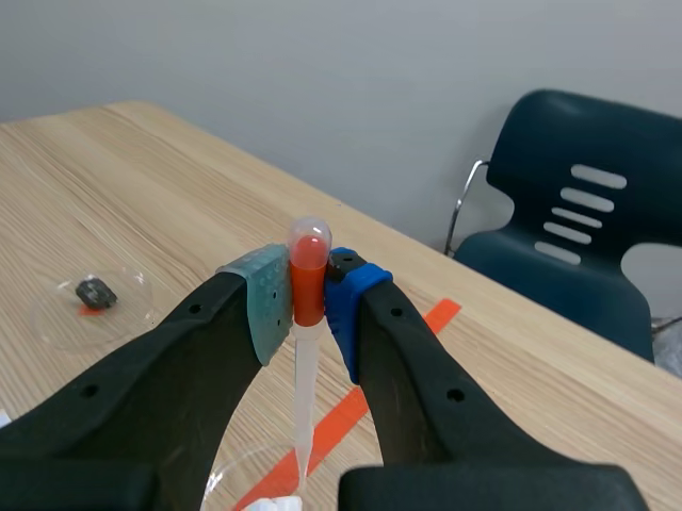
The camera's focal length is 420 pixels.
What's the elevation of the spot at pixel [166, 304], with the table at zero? 0.000 m
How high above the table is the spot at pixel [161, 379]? 0.215 m
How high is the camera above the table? 0.275 m
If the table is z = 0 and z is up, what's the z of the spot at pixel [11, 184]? 0.000 m
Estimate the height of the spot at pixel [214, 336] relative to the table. 0.210 m
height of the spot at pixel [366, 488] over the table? 0.230 m
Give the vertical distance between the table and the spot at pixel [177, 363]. 0.214 m
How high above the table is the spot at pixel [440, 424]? 0.222 m
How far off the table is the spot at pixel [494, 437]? 0.223 m
